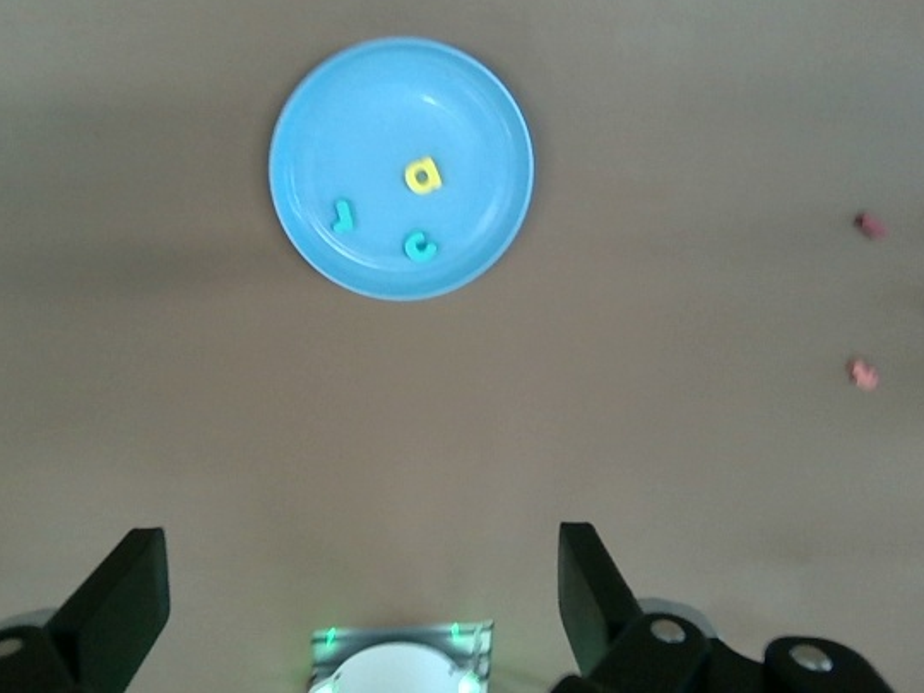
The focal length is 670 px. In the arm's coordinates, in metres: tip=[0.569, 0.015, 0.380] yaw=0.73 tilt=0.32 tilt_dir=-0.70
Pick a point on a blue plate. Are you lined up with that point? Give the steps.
Blue plate: at (368, 129)
Spot straight below the gripper: (371, 178)
Offset right in the image ≈ -0.001 m
Offset up in the image ≈ 0.038 m
Image right, in the arm's axes = (cos(yaw), sin(yaw)) = (cos(0.73), sin(0.73)) = (0.745, 0.667)
Image up, in the arm's axes = (-sin(yaw), cos(yaw)) = (-0.667, 0.745)
Move = offset right × image right + offset up × image up = -0.001 × (0.745, 0.667) + 0.038 × (-0.667, 0.745) = (-0.026, 0.028) m
New position = tip + move = (0.569, 0.015) + (-0.026, 0.028) = (0.543, 0.043) m
Length of the move = √((-0.026)² + 0.028²) = 0.038 m
Lined up (within 0.02 m)? 0.038 ≥ 0.02, so no
